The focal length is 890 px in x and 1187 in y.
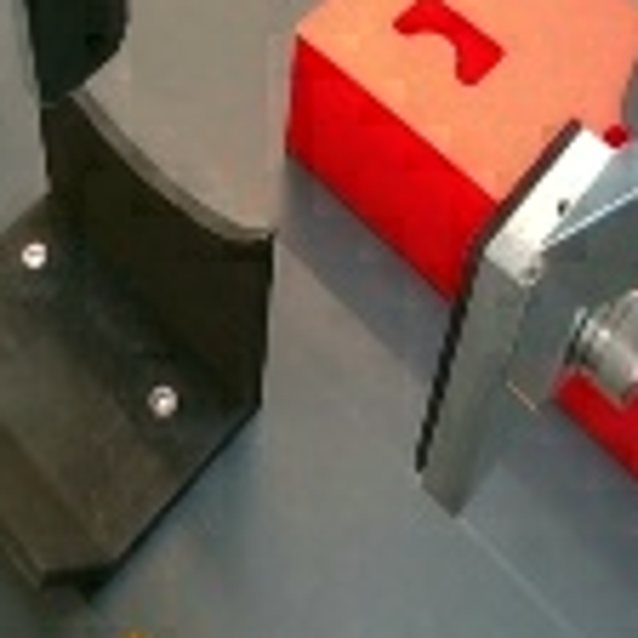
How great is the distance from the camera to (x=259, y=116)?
1.379 feet

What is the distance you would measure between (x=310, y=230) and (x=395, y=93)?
0.058 metres

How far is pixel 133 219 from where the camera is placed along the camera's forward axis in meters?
0.332

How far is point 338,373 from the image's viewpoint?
1.168 feet

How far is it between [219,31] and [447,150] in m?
0.151

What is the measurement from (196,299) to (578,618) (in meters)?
0.159

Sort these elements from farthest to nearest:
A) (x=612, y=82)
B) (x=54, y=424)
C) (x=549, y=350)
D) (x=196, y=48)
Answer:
1. (x=196, y=48)
2. (x=612, y=82)
3. (x=54, y=424)
4. (x=549, y=350)

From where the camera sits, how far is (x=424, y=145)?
0.351 m

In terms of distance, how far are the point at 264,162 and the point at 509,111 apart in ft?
0.355

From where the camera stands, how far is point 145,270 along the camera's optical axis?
0.345m

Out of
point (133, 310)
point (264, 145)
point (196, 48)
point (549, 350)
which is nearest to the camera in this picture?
point (549, 350)

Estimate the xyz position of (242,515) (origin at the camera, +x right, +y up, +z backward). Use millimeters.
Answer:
(-28, -54, -320)

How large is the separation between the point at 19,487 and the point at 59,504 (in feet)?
0.053

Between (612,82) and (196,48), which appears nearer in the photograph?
(612,82)

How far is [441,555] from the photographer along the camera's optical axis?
32.2 cm

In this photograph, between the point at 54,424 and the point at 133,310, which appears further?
the point at 133,310

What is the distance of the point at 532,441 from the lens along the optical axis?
351 mm

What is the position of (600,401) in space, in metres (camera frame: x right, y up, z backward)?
(0.104, -0.024, -0.347)

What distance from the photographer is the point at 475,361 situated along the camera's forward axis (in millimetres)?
119

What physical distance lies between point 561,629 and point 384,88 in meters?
0.167

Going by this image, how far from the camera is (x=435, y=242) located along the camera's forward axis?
14.58 inches

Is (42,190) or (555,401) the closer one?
(555,401)

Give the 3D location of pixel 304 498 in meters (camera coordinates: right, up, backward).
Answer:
(-0.006, -0.050, -0.326)
